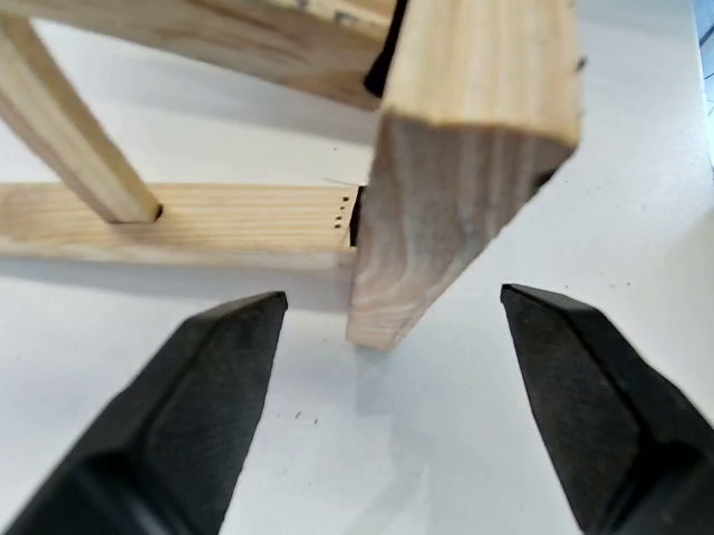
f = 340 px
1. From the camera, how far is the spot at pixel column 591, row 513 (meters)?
roughly 0.062 metres
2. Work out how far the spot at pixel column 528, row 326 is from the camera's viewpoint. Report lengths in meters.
roughly 0.084 metres
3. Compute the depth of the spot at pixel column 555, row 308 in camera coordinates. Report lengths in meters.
roughly 0.072 metres
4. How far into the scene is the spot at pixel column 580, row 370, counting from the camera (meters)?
roughly 0.063 metres
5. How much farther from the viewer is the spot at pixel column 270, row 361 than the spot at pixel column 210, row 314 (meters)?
roughly 0.021 metres
